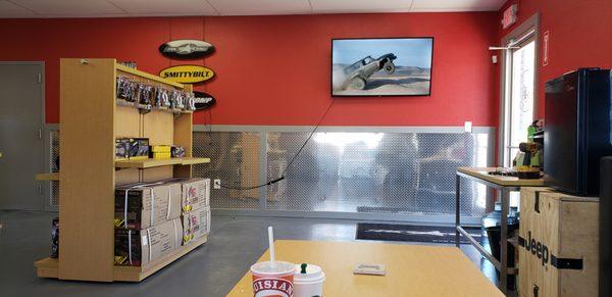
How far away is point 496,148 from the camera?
5617 millimetres

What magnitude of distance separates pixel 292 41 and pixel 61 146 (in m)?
3.47

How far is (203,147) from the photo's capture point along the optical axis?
6152 mm

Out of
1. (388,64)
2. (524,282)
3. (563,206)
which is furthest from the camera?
(388,64)

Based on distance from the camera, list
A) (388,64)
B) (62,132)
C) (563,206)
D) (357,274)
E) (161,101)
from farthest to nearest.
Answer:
(388,64), (161,101), (62,132), (563,206), (357,274)

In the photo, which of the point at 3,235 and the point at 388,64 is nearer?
the point at 3,235

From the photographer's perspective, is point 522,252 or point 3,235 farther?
point 3,235

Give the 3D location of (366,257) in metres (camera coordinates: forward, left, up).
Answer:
(1.51, -0.21, -0.38)

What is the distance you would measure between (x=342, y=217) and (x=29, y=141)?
4.66 metres

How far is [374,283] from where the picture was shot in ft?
4.08

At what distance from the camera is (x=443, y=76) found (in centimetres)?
578

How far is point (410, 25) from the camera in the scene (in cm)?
580

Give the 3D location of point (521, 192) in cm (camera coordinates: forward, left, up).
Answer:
(251, -124, -25)

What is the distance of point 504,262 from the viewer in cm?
265

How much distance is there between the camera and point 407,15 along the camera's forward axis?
5.80m

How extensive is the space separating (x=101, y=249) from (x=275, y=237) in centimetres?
188

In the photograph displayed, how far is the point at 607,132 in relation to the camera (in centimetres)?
206

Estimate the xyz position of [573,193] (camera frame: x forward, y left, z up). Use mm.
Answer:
(2102, -1289, -216)

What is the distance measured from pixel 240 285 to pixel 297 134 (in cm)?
485

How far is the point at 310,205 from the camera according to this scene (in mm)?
5992

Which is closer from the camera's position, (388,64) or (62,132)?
(62,132)

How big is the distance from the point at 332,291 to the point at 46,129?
6.44 m

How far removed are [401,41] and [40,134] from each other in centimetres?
529
